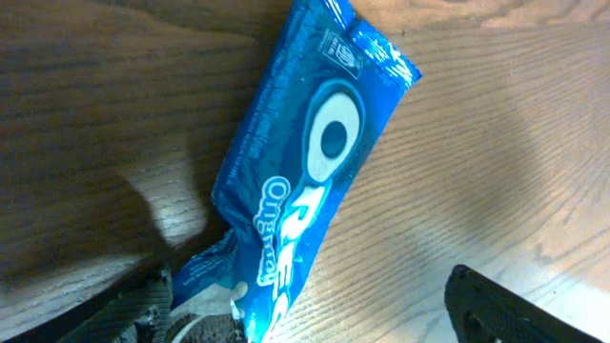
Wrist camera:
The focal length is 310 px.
the shiny blue packet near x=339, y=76 left/right of gripper ... right
measured depth of the shiny blue packet (centimeters) ... 9.6
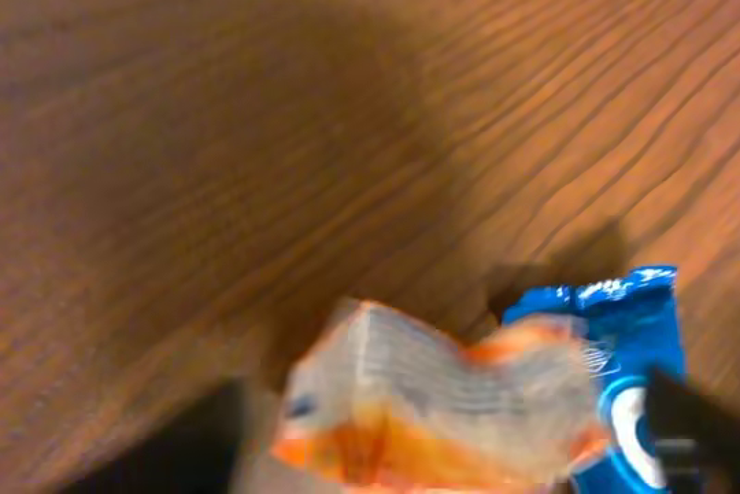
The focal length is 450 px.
the blue foil packet left/right of gripper ... right
measured depth of the blue foil packet (centimeters) ... 15.3
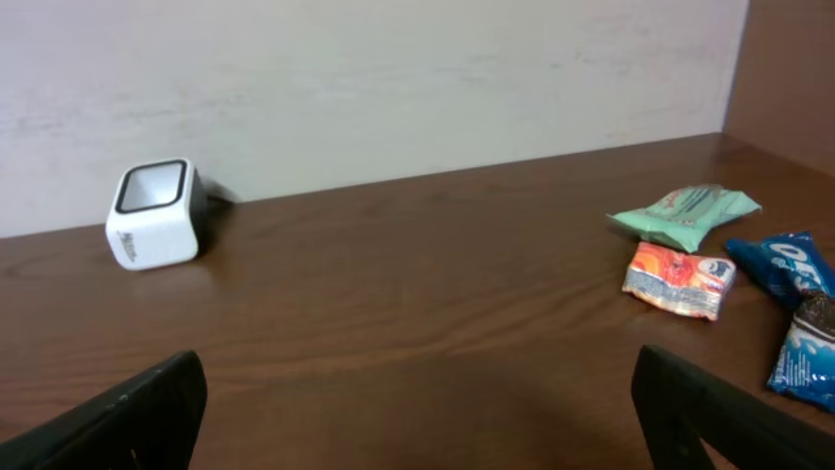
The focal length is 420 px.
the green packet near x=697, y=208 left/right of gripper ... right
measured depth of the green packet near x=697, y=208 (centimeters) ... 40.3
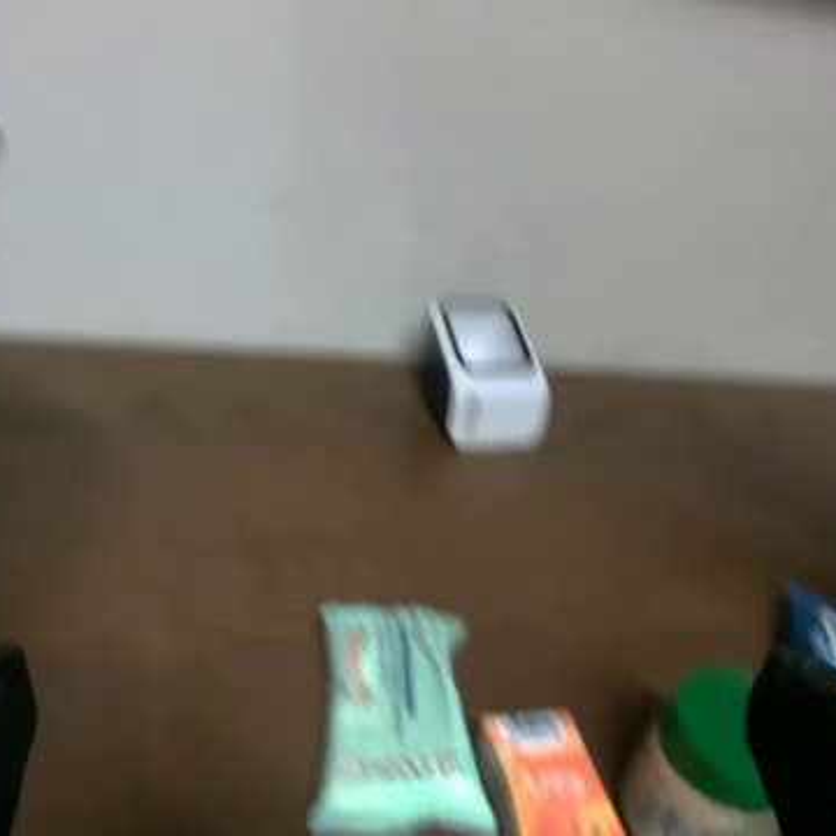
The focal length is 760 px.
the jar left/right of gripper ... right
measured depth of the jar (centimeters) ... 33.7
